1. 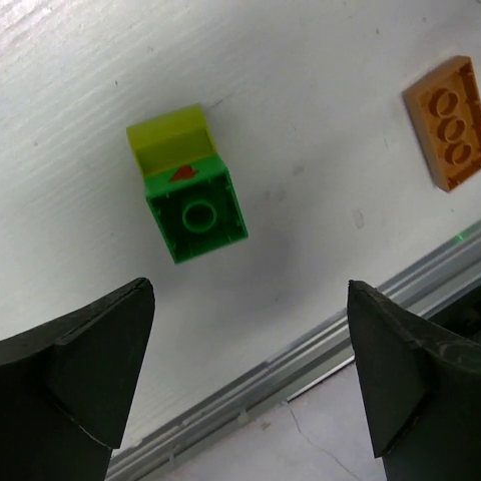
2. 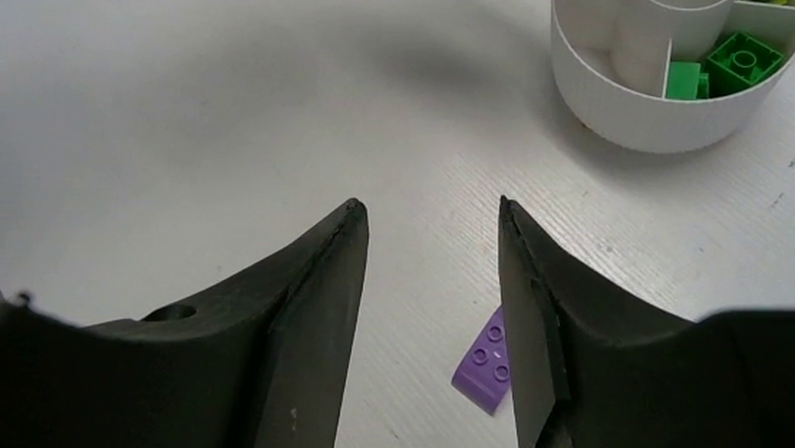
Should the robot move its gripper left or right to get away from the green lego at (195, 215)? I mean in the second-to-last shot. right
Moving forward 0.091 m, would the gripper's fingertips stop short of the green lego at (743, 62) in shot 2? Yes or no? yes
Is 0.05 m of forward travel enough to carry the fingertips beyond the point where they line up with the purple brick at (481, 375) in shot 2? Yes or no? yes
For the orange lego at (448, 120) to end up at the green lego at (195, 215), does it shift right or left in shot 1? left
